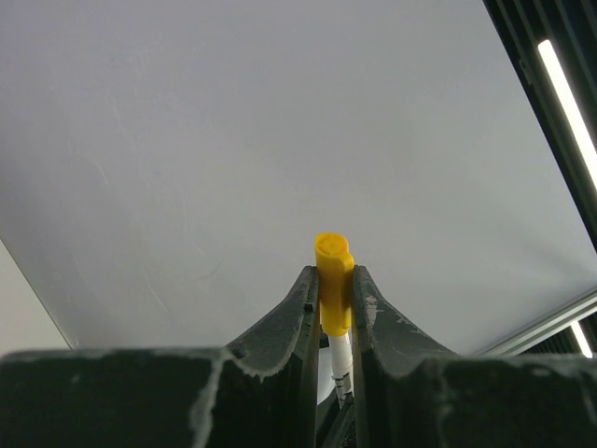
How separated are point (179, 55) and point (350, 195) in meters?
0.391

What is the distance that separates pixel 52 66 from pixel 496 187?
2.720ft

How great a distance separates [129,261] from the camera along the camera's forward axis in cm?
77.4

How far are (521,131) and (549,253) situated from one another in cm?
24.8

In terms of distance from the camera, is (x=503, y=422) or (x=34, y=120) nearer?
(x=503, y=422)

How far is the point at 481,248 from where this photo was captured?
75.3 centimetres

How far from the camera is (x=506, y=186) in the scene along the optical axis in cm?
73.8

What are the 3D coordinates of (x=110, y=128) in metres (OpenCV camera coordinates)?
(-0.330, -0.170, 0.751)

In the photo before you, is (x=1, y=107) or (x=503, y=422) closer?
(x=503, y=422)

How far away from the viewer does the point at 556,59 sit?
205.5 centimetres

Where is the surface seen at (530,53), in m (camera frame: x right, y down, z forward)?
(1.368, -1.008, 2.236)

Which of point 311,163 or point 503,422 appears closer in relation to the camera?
point 503,422

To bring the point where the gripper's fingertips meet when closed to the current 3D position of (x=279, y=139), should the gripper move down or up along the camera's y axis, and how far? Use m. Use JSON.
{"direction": "up", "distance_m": 0.173}

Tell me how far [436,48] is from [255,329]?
760mm

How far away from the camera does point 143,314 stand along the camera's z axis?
2.572ft

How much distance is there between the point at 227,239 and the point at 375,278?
28.9 centimetres

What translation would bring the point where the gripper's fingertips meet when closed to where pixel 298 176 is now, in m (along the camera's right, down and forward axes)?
(-0.013, -0.106, 0.600)

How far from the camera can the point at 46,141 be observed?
29.76 inches

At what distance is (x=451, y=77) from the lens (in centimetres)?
72.0

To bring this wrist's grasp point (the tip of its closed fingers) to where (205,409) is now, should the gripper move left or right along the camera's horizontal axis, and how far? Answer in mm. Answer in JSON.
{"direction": "left", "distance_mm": 22}

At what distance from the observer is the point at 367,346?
78mm

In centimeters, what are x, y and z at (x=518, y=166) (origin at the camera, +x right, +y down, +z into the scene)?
(42.2, -11.1, 73.3)

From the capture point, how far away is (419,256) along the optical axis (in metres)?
0.758

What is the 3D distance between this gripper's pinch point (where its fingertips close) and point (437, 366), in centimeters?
11.5

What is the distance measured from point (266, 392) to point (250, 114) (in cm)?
73.2
